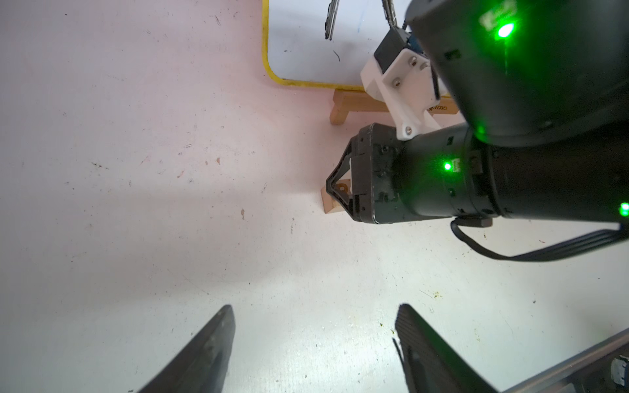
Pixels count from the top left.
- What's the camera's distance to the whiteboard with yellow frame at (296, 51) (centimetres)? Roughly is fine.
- around 22cm
